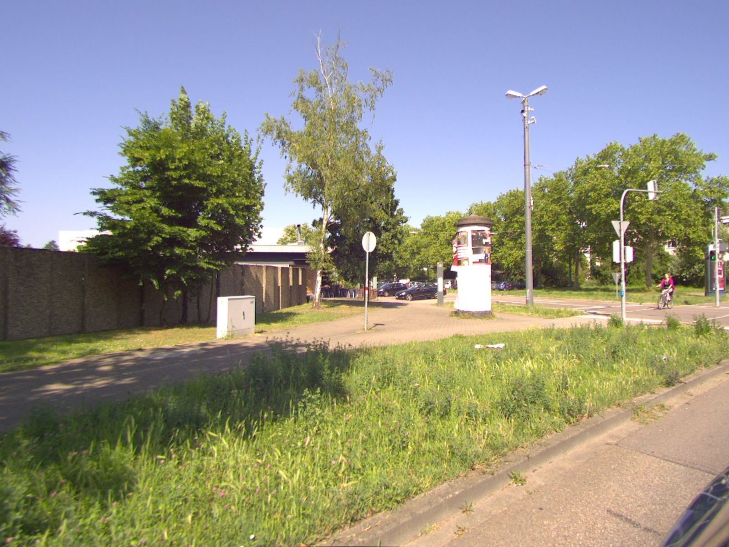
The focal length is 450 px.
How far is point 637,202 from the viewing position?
44.3 m

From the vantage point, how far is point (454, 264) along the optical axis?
20.1 m

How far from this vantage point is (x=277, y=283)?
24816mm

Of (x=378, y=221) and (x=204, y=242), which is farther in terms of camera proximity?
(x=378, y=221)

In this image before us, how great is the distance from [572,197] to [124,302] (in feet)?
183

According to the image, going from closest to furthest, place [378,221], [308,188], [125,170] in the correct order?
[125,170] < [308,188] < [378,221]

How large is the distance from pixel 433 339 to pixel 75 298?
34.7 feet

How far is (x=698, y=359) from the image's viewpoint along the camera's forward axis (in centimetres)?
719

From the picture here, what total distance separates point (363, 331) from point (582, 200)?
4554 centimetres

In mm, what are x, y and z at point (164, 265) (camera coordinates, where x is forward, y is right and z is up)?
(13659, -6128, 239)

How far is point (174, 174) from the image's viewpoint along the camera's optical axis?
470 inches

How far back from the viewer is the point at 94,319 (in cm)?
1356

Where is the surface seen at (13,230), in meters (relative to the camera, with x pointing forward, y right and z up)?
(28.55, -22.69, 2.68)

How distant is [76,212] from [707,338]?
47.2 feet

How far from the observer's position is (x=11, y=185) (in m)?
32.7

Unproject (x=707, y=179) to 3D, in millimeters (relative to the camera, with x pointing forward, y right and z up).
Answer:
(46140, 34222, 9031)

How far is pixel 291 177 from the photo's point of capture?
22.6 m

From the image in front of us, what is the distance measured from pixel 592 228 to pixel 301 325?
45.4 m

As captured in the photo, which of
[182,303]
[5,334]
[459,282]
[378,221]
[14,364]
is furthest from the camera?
[378,221]

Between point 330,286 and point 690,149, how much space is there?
122ft

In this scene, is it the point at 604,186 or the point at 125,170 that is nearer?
the point at 125,170

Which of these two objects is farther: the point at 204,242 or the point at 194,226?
the point at 204,242

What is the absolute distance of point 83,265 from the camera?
527 inches
